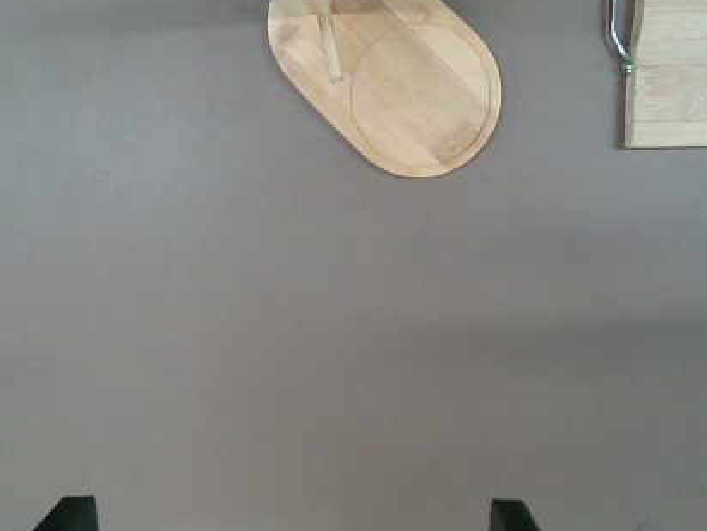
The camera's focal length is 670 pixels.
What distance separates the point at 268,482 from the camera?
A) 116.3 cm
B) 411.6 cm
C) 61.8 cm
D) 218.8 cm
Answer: C)
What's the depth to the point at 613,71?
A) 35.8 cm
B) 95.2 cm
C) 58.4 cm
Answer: C)
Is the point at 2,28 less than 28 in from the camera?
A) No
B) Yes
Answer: B)
